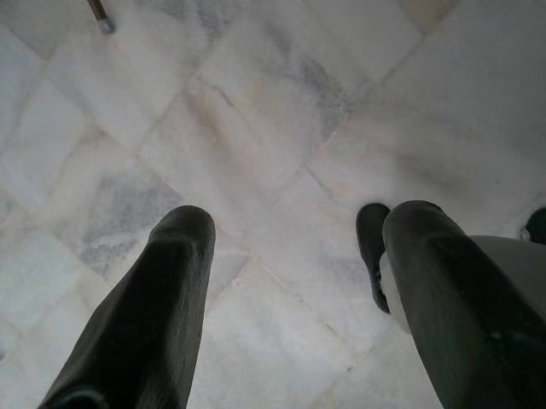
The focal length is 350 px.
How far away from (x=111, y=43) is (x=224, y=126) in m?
0.28

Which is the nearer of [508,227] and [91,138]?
[508,227]

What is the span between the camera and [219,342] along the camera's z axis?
65.9cm

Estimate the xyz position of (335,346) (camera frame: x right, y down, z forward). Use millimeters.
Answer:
(107, 258, 622)

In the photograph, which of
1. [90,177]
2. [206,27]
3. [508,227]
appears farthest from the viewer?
[90,177]

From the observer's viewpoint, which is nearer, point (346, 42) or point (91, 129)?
point (346, 42)

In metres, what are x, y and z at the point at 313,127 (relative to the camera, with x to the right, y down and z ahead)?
(0.065, -0.133, 0.606)

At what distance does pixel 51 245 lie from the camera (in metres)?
0.71

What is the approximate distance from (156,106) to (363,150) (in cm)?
38.9

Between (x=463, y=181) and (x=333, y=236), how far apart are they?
23.5 centimetres

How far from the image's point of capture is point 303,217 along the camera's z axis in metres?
0.62

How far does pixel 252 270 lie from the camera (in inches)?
25.18

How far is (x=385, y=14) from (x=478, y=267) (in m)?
0.62

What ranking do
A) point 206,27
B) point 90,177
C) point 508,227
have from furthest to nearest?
point 90,177 > point 206,27 > point 508,227

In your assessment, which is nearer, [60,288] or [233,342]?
[233,342]

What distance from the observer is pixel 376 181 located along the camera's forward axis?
59.4 cm

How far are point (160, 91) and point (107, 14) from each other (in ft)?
0.59

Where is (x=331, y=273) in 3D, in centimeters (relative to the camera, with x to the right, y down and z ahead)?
(9.8, 12.4, 61.6)

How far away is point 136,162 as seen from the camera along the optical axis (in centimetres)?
66.3

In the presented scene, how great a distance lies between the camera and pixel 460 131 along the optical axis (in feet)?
1.86

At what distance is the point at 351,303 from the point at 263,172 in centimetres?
28.1

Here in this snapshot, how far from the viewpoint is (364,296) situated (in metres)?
0.61

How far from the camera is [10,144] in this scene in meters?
0.71
